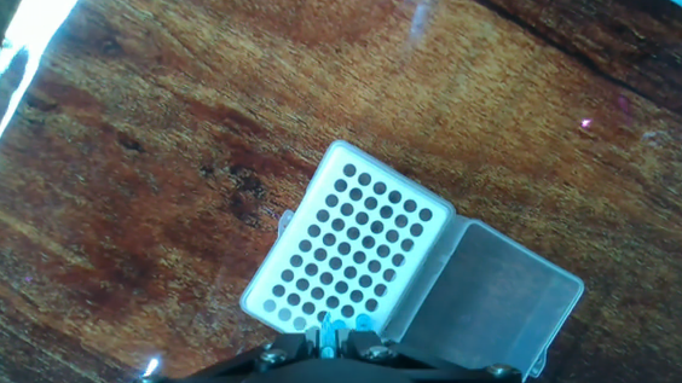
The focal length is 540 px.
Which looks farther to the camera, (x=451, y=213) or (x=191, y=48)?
(x=191, y=48)

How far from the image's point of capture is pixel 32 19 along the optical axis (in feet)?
1.26

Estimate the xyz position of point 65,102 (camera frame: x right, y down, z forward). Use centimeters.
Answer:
(-19.4, -6.3, 38.5)

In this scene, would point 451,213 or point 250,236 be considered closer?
point 451,213

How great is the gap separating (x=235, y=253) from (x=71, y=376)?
147 mm

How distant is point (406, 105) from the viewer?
1.245ft

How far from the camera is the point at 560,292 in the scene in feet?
1.20

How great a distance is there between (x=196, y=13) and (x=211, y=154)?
0.10m

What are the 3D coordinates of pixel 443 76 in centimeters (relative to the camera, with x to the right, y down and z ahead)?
(7.1, -8.0, 37.9)

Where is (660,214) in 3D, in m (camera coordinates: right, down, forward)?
(0.219, 0.016, 0.378)

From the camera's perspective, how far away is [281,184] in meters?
0.38

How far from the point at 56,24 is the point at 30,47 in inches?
0.96

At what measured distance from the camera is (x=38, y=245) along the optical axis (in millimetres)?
389

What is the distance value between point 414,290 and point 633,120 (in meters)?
0.19

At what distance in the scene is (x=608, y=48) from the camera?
37.6cm

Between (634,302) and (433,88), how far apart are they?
0.20 m

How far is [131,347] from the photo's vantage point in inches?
15.35

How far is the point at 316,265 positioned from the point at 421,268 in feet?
0.21

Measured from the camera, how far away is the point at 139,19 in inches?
15.05

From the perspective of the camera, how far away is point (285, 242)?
0.33m
